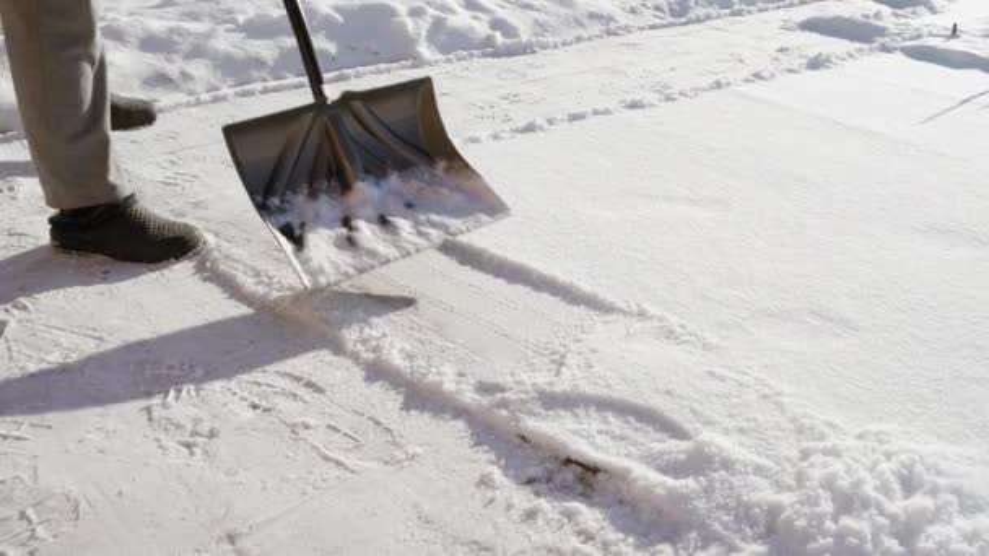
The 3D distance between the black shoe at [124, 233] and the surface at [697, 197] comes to 1.09 meters.
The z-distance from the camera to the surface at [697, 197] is 2.64 meters.
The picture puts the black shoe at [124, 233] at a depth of 2.34 meters.
